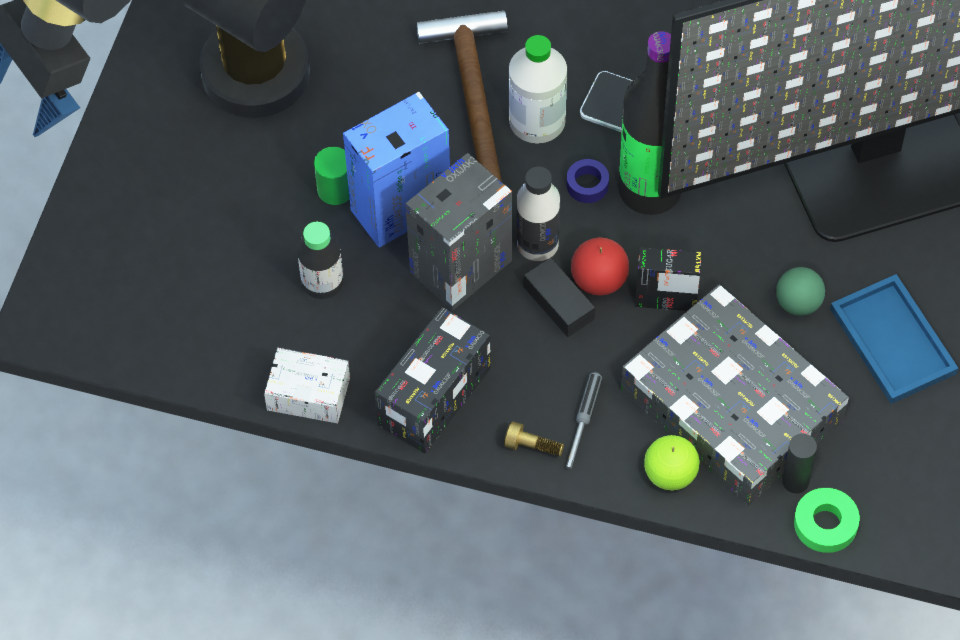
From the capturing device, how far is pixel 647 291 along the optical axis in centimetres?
318.6

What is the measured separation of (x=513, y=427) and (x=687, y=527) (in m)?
0.226

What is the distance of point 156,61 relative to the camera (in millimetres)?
3400

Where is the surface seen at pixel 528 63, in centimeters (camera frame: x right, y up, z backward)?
(5.7, 30.1, -322.8)

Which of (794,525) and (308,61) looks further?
(308,61)

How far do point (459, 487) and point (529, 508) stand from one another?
105 mm

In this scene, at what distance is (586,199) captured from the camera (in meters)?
3.284

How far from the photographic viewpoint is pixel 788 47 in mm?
3010

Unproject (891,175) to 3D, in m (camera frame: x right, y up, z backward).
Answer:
(0.493, 0.173, -3.294)

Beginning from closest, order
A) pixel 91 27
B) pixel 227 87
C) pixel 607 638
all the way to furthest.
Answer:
pixel 227 87, pixel 607 638, pixel 91 27

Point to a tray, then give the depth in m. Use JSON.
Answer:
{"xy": [893, 338], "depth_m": 3.192}

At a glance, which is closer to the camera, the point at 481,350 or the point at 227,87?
the point at 481,350

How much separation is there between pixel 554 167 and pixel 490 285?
0.595 feet

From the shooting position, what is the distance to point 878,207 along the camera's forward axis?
327.2cm

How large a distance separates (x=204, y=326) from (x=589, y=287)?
452mm

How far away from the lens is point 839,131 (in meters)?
3.202

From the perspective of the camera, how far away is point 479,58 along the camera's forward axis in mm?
3397

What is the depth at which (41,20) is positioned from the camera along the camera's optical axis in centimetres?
278.3
